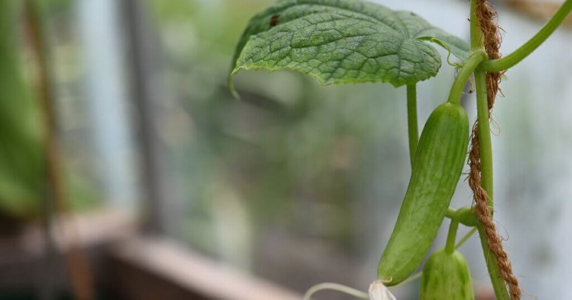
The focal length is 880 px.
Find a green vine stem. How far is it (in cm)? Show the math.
Position in the image: (412, 121)
Edge pixels: (411, 85), (412, 165)
Size in pixels = sqrt((412 - 411)^2 + (165 - 85)^2) = 80 px
True size: about 4.2 cm
Depth = focal length * true size / size in pixels = 880 * 4.2 / 80 = 46.2 cm
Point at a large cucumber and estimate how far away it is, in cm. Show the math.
Position in the image: (427, 191)
Edge pixels: (393, 284), (458, 106)
Size in pixels = sqrt((458 - 393)^2 + (284 - 106)^2) = 189 px
True size: about 8.9 cm
Depth = focal length * true size / size in pixels = 880 * 8.9 / 189 = 41.4 cm
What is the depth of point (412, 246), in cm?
41.3
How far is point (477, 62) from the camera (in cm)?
42.3
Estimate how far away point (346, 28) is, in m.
0.440
